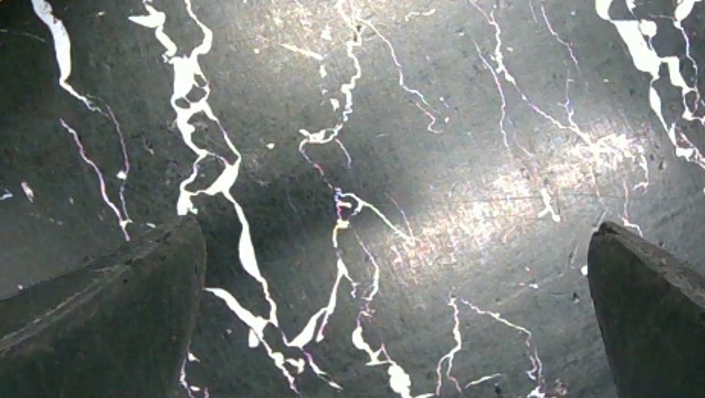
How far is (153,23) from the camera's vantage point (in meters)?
0.27

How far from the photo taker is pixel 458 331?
0.30 meters

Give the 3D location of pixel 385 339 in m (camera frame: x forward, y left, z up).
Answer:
(0.294, -0.015, -0.061)

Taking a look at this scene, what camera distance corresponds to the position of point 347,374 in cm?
29.5

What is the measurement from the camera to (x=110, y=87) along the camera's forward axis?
0.895 feet

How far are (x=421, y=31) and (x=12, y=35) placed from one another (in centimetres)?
16.5

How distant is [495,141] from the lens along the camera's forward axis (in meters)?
0.28

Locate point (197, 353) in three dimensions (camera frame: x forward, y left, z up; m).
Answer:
(0.290, 0.065, -0.065)

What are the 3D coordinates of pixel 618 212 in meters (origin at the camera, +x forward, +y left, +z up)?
(0.293, -0.122, -0.006)

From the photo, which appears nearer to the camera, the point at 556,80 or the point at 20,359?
the point at 20,359

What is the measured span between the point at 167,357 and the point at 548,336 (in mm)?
210

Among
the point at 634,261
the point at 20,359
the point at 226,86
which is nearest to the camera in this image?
the point at 20,359

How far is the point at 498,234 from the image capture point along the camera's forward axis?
0.29m

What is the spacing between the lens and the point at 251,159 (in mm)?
280

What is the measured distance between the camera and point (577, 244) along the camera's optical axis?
0.964ft

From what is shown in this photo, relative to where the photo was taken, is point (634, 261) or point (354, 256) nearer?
point (634, 261)

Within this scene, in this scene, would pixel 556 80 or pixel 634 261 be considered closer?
pixel 634 261

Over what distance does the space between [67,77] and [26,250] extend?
0.239 ft

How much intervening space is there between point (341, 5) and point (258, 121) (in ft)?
0.20

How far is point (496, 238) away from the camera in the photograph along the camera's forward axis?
0.954ft

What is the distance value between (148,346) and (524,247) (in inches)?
7.97

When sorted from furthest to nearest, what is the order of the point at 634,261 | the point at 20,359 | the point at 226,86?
the point at 226,86
the point at 634,261
the point at 20,359

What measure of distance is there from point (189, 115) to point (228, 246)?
2.24 inches
